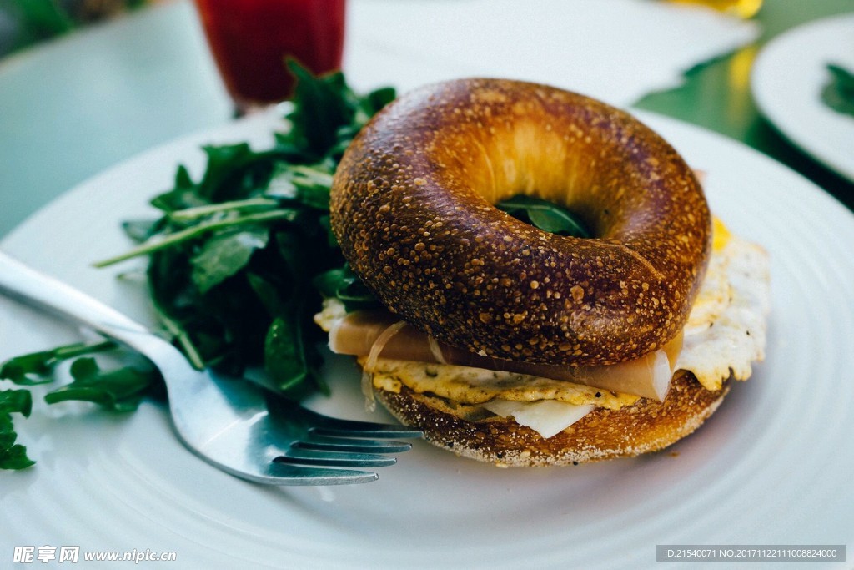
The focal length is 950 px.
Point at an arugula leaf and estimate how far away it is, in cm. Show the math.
Location: (106, 385)
Edge pixels: (45, 394), (158, 383)
Size in pixels = sqrt((158 - 45)^2 + (394 - 383)^2) = 114 px
Actual size: about 3.4 cm
Distance = focal length * actual size / size in pixels = 950 * 3.4 / 114 = 28.3 cm
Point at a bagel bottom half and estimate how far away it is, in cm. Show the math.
Location: (569, 441)
Edge pixels: (392, 414), (720, 403)
Size in pixels = sqrt((720 - 392)^2 + (414 - 403)^2) = 328 px
Actual size: about 9.2 cm
Distance = focal length * actual size / size in pixels = 950 * 9.2 / 328 = 26.6 cm
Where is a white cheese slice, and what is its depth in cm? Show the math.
Location: (540, 414)
Edge pixels: (484, 406), (591, 411)
Size in pixels = sqrt((591 - 484)^2 + (411 - 406)^2) = 107 px
Actual size: about 2.9 cm
Distance = focal length * actual size / size in pixels = 950 * 2.9 / 107 = 25.7 cm
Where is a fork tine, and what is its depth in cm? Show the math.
Location: (334, 459)
Edge pixels: (274, 458), (396, 461)
Size in pixels = sqrt((396 - 274)^2 + (461 - 458)^2) = 122 px
Actual size: about 3.4 cm
Distance = focal length * actual size / size in pixels = 950 * 3.4 / 122 = 26.5 cm
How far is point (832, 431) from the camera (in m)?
0.260
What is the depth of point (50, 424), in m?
0.270
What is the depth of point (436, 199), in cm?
25.4
